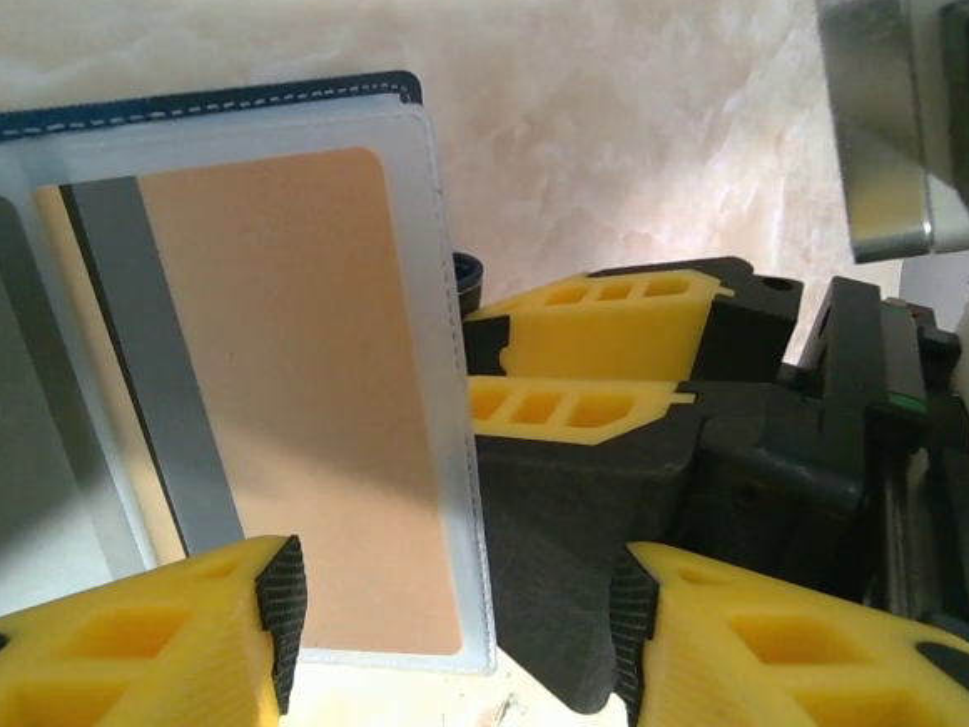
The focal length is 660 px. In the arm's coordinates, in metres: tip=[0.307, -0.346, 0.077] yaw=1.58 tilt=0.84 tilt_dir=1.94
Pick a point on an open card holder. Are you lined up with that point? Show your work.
Open card holder: pixel (181, 104)
Spot straight below the gripper: (249, 460)
Offset right in the image ≈ -0.010 m
Offset up in the image ≈ 0.068 m
Image right, in the arm's axes = (cos(yaw), sin(yaw)) = (cos(1.58), sin(1.58)) = (-0.009, 1.000)
Image up, in the arm's axes = (-sin(yaw), cos(yaw)) = (-1.000, -0.009)
Move = offset right * image right + offset up * image up = -0.010 * (-0.009, 1.000) + 0.068 * (-1.000, -0.009) = (-0.068, -0.011) m
Target = tip + move = (0.307, -0.346) + (-0.068, -0.011) = (0.239, -0.357) m
Distance to move = sqrt((-0.068)^2 + (-0.011)^2) = 0.069 m
Lined up (within 0.02 m)? 0.069 >= 0.02, so no
